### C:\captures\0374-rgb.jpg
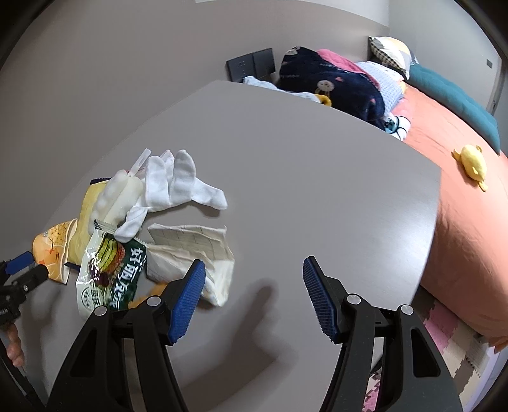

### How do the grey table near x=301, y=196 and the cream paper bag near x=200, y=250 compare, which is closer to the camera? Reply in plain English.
The cream paper bag is closer.

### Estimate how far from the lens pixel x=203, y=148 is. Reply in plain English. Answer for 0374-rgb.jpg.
Maybe 24 centimeters.

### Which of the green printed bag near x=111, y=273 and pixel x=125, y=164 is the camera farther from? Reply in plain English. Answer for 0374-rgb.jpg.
Pixel x=125, y=164 is farther.

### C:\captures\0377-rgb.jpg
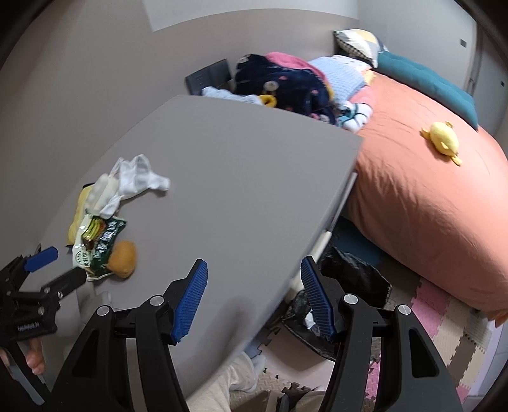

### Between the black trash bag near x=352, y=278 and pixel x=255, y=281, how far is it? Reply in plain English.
~67 centimeters

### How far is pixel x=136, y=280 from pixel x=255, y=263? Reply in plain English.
Looks like 14 centimeters.

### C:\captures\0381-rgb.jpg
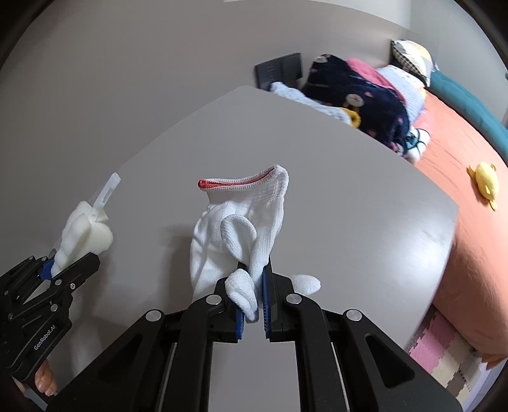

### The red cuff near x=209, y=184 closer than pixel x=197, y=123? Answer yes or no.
Yes.

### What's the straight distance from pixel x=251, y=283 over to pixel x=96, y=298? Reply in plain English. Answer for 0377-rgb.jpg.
Roughly 18 centimeters in a straight line.

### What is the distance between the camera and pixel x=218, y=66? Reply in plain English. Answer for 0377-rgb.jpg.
That's 49 centimeters.

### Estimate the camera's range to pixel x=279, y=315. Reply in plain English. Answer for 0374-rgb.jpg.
Pixel x=279, y=315 sits about 13 centimeters away.

